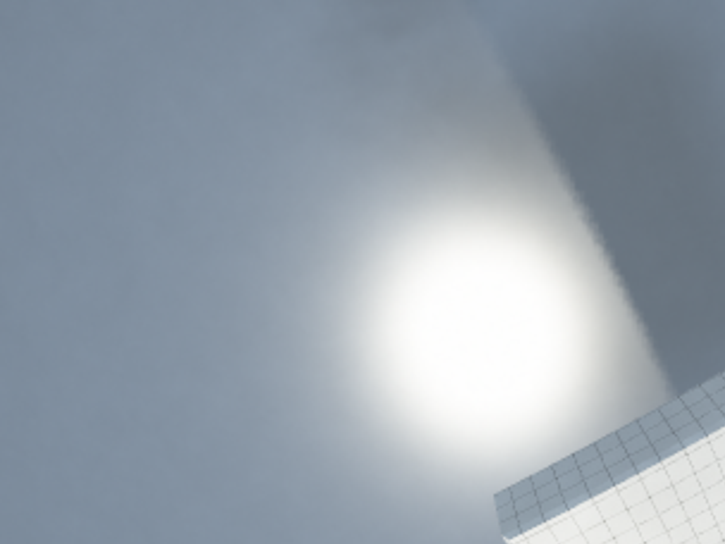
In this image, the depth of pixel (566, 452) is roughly 106 centimetres.
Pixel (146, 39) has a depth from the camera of 92 centimetres.
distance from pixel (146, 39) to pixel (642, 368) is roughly 83 centimetres
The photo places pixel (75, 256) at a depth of 101 centimetres.
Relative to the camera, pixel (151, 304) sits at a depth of 102 centimetres.
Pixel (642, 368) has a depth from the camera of 102 centimetres.
